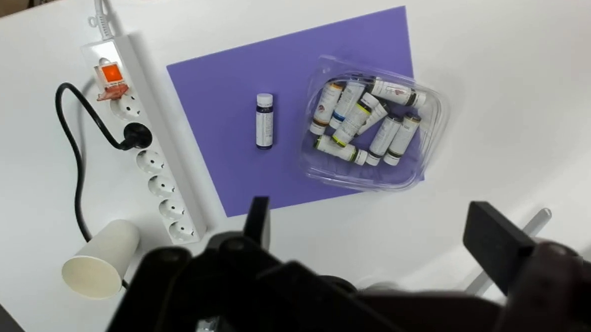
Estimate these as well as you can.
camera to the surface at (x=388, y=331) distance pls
72 millimetres
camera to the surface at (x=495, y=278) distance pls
135 millimetres
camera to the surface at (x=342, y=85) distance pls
494 millimetres
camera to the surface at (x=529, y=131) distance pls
536 millimetres
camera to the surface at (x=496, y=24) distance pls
472 millimetres
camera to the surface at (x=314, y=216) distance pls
614 millimetres
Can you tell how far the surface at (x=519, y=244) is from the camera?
123 millimetres
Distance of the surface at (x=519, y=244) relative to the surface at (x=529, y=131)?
499 millimetres
